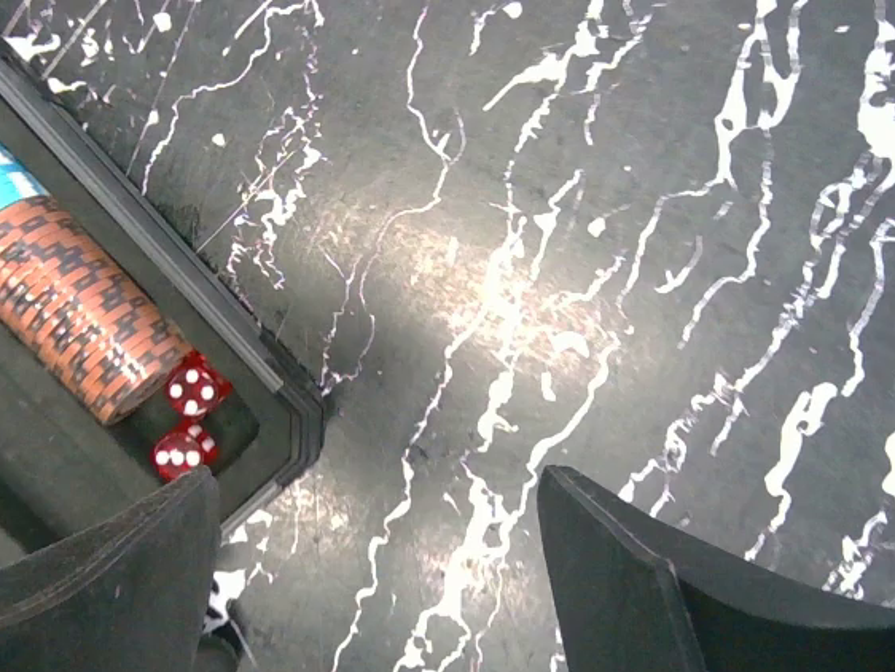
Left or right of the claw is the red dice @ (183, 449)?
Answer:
Left.
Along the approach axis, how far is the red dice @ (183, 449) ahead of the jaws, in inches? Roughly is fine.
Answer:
2 in.
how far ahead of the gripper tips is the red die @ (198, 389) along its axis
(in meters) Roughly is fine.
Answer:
0.07 m.
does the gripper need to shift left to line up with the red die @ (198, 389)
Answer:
Yes.
